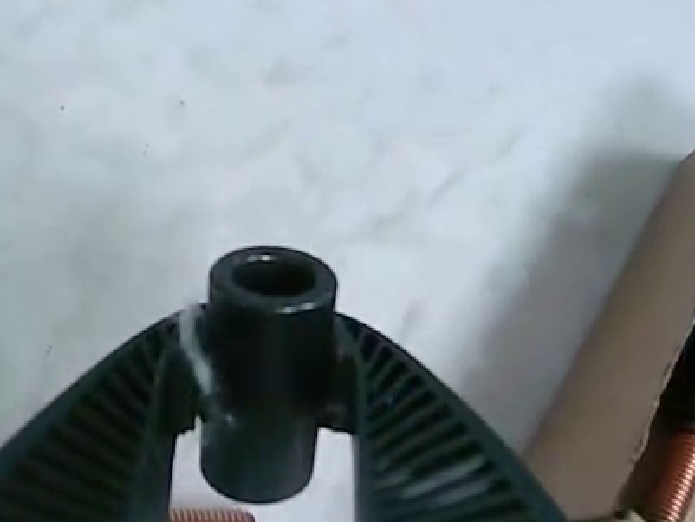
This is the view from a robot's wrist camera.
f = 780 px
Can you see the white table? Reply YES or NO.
YES

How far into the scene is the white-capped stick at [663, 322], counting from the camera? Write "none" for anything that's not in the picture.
none

